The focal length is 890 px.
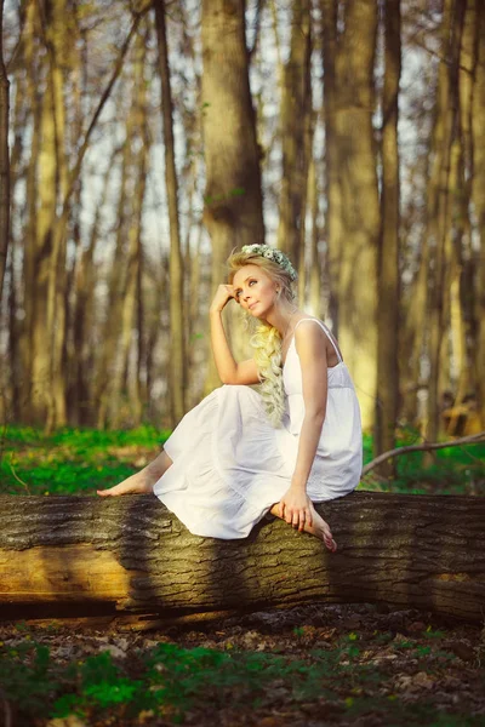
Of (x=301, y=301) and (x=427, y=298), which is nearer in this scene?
(x=301, y=301)

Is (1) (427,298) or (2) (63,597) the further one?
(1) (427,298)

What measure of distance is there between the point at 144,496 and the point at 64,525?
17.5 inches

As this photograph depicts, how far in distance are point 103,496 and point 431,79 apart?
1644cm

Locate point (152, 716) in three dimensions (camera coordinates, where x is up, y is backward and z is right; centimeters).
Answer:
(-130, -328, -33)

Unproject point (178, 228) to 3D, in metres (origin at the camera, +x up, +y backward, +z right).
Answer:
(1.43, -9.46, -0.67)

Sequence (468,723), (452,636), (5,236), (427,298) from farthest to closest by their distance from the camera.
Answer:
(427,298) → (5,236) → (452,636) → (468,723)

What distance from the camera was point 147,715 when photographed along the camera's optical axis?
3279mm

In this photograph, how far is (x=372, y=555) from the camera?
14.8ft

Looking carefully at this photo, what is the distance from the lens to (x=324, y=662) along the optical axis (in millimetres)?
4016

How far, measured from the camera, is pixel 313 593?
14.9ft

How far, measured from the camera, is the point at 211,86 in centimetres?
887

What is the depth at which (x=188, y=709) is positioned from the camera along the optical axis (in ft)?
11.0

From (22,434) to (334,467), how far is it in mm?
8766

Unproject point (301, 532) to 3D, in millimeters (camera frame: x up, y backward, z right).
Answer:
(-855, -4520, 297)

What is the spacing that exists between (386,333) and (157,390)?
3619 centimetres

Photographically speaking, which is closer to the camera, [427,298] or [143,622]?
[143,622]

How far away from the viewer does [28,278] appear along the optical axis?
17.2 m

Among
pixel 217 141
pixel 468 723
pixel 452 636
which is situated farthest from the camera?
pixel 217 141

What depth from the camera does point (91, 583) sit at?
4.50m

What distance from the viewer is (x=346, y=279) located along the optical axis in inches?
539

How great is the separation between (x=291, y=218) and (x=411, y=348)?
9.93 m

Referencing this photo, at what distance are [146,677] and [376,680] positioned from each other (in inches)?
38.3
